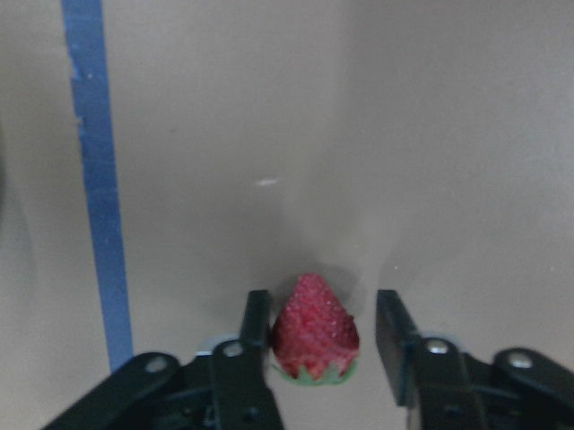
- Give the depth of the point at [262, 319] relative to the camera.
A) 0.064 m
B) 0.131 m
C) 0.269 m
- B)
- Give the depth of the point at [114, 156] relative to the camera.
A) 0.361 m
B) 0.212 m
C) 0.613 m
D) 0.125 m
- D)
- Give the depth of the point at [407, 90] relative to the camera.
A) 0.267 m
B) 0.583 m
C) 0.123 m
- C)
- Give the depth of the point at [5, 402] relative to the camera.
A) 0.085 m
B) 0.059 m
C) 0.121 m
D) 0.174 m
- D)
